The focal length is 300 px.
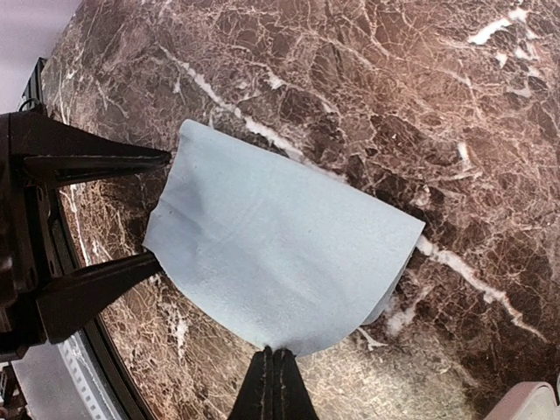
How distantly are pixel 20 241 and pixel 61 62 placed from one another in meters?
0.332

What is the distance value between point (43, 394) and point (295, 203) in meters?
0.496

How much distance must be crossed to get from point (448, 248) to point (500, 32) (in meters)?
0.100

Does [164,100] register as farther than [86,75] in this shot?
No

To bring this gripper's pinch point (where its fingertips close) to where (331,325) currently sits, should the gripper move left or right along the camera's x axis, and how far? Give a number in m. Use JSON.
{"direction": "right", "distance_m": 0.022}

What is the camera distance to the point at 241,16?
0.154 m

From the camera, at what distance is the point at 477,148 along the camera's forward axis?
0.099 m

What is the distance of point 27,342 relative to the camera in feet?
0.271

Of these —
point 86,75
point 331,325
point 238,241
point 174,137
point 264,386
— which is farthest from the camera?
point 86,75

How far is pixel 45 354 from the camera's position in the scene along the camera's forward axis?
284 millimetres

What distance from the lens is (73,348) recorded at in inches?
9.18

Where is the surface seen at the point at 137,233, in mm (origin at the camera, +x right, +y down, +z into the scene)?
(-89, 15, 186)

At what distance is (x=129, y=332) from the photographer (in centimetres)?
19.2

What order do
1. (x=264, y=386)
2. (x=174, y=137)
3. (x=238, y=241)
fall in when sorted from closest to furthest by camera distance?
(x=264, y=386) → (x=238, y=241) → (x=174, y=137)

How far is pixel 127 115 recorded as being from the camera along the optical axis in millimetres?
198

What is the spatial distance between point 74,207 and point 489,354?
311mm

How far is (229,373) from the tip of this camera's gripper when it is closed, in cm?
7.2

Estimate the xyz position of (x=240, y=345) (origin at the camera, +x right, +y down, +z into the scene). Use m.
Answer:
(-0.017, 0.071, 0.147)

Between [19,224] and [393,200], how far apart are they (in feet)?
0.488

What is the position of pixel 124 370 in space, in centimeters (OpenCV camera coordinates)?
(-11.8, 12.8, 19.7)

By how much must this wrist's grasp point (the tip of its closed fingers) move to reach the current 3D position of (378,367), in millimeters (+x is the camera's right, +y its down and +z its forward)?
(46, 17, 20)

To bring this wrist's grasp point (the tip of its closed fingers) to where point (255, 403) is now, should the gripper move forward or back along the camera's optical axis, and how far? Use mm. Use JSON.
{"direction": "back", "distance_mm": 31}

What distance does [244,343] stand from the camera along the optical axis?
146mm

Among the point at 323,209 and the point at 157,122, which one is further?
the point at 157,122

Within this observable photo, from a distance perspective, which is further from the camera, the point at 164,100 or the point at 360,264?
the point at 164,100

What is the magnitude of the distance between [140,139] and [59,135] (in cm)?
9.2

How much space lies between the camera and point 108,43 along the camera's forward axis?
0.744ft
